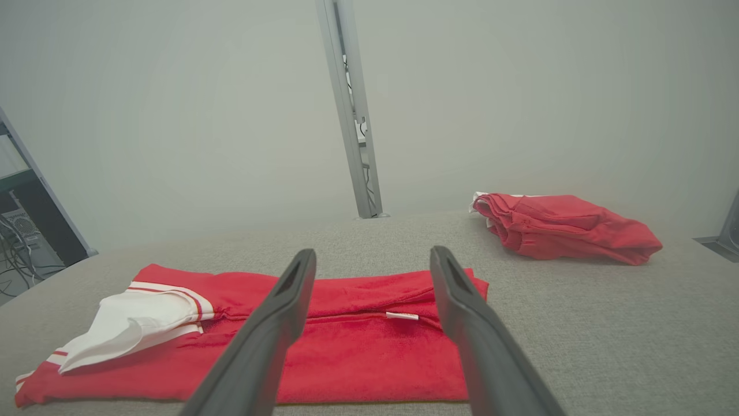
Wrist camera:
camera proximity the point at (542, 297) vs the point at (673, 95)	point at (542, 297)
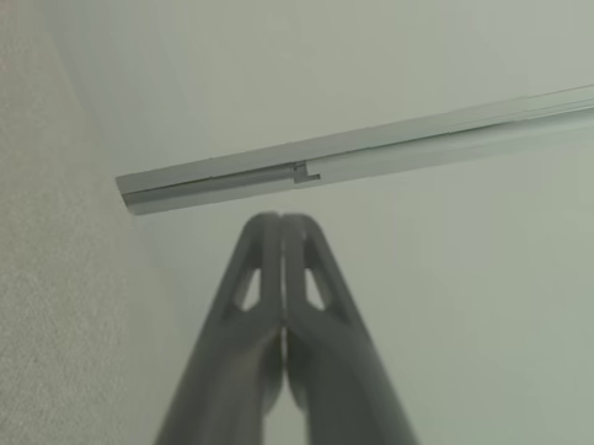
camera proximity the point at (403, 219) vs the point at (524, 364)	point at (403, 219)
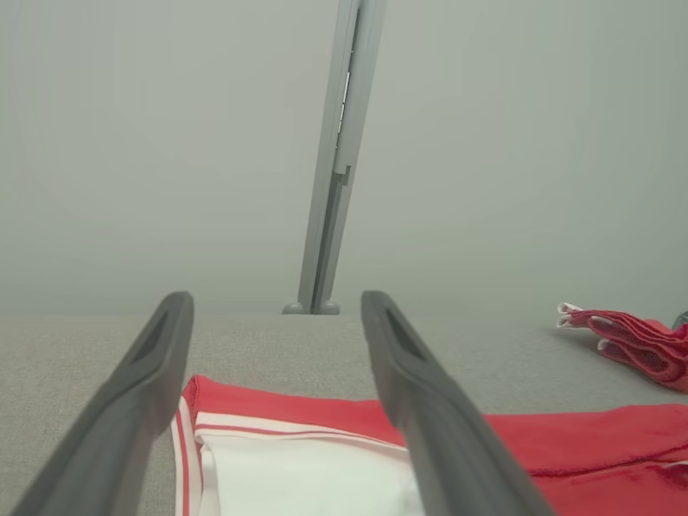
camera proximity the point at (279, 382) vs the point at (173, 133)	point at (279, 382)
